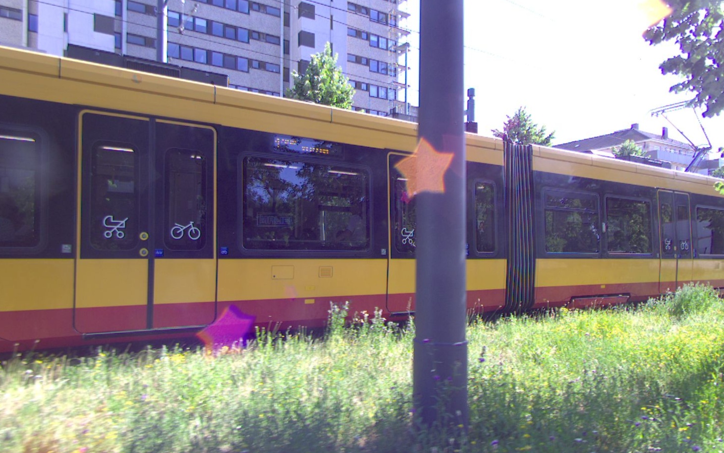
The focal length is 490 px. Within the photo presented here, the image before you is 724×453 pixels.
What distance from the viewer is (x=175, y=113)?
228 inches

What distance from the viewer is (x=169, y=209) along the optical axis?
5.80 meters

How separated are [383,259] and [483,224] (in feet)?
7.55

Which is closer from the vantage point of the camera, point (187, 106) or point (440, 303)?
point (440, 303)

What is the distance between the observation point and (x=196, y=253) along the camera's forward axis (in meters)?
5.79

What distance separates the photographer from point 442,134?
3116 millimetres

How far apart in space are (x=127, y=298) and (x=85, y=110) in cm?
206

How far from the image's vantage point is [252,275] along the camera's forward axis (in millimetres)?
6207

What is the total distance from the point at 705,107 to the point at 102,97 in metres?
7.66

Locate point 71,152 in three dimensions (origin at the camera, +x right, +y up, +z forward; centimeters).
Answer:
(-312, 77, 517)

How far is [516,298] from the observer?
29.4ft

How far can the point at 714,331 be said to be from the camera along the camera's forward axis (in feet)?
22.6

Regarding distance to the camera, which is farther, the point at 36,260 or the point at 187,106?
the point at 187,106

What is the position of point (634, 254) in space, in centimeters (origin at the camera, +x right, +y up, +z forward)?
(611, -62, 1114)

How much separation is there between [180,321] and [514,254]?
5.88 metres

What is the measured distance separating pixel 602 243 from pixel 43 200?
33.9 feet

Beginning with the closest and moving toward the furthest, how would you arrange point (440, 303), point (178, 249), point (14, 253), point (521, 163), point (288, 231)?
point (440, 303) < point (14, 253) < point (178, 249) < point (288, 231) < point (521, 163)

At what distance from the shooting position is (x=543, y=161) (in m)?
9.55

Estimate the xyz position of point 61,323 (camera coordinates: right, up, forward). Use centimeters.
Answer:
(-319, -98, 506)

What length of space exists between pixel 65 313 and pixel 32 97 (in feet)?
7.17

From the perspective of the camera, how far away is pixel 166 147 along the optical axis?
18.7 feet

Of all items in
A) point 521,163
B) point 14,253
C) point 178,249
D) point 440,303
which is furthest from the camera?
point 521,163

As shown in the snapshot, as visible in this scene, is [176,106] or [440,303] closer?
[440,303]
